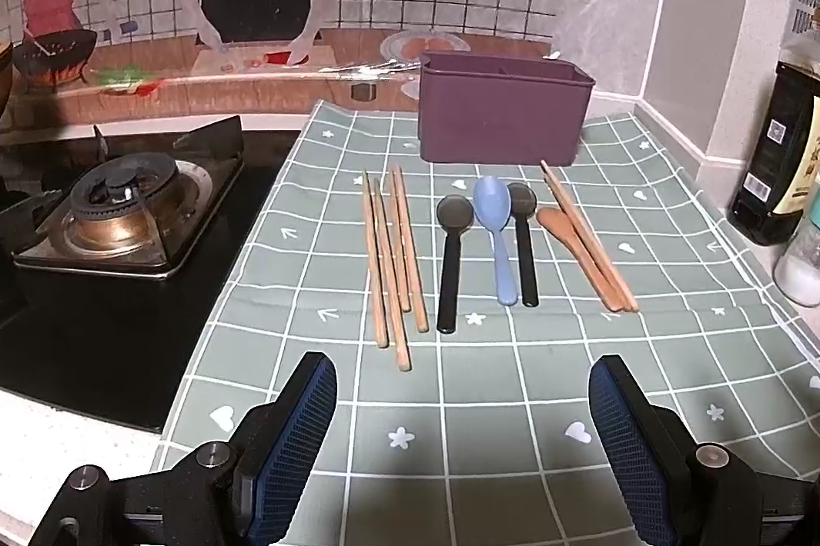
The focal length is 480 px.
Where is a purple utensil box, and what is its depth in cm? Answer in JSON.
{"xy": [486, 109], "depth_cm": 48.8}
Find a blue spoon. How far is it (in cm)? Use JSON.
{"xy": [490, 196], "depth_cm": 42.8}
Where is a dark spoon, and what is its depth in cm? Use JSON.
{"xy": [456, 213], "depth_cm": 43.1}
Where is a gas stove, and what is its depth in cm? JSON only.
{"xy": [63, 275], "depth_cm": 29.3}
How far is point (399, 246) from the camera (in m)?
0.378
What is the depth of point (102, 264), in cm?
30.5
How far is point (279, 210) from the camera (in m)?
0.400
